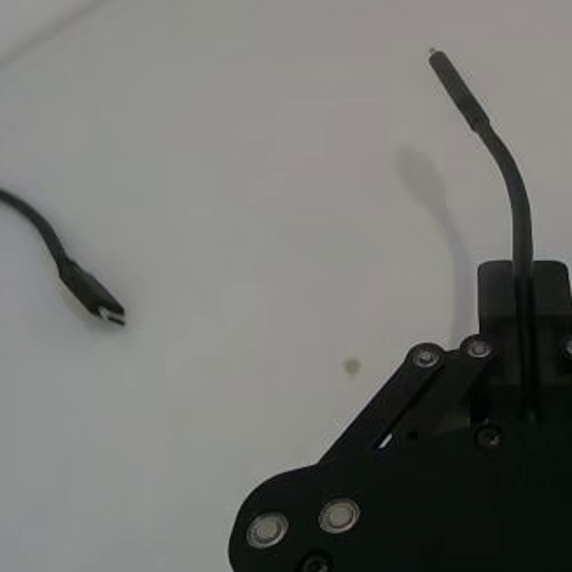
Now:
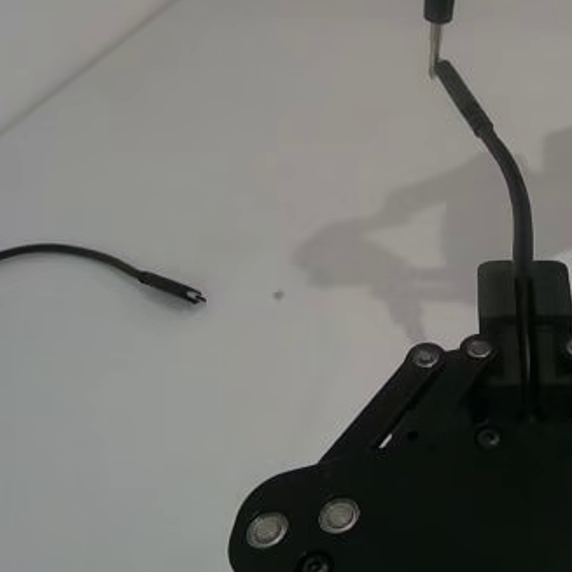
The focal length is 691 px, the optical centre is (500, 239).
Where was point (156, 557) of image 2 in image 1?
out of view
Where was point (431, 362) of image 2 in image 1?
on the gripper
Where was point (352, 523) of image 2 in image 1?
on the gripper
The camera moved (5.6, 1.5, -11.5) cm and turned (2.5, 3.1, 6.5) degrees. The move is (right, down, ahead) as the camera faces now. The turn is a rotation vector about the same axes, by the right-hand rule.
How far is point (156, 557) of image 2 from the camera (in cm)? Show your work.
In image 1: out of view, so can't triangulate
Depth ≈ 24.4 cm
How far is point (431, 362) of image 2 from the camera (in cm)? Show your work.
In image 1: it moves with the camera, so can't triangulate
Depth ≈ 14.6 cm
